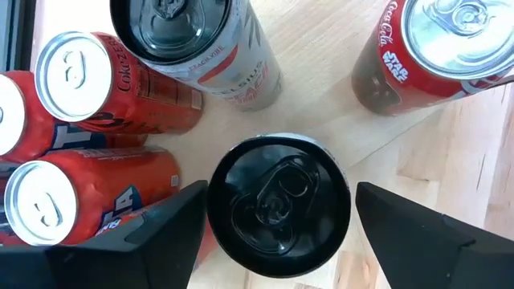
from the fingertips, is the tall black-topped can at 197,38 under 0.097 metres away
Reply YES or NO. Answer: YES.
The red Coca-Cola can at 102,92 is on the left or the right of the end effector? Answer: Left.
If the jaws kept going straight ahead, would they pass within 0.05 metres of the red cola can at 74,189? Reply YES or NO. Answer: NO.
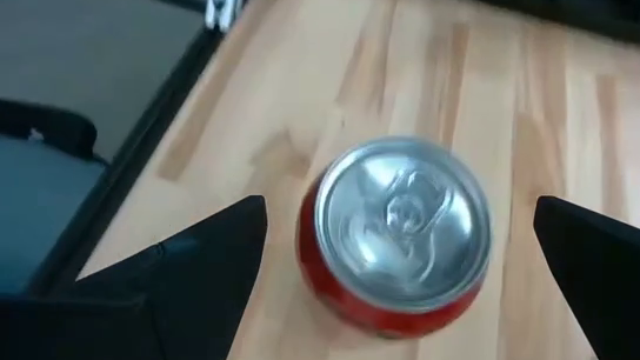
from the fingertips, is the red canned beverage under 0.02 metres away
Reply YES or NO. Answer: YES.
